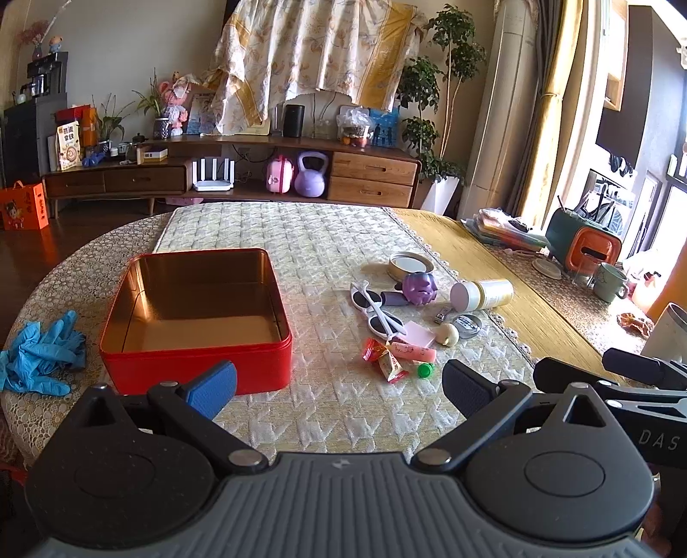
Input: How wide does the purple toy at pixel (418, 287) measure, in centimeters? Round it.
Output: About 5 cm.
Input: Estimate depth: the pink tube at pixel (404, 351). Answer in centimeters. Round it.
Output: About 35 cm.
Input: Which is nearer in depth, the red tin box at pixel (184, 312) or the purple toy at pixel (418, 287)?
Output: The red tin box.
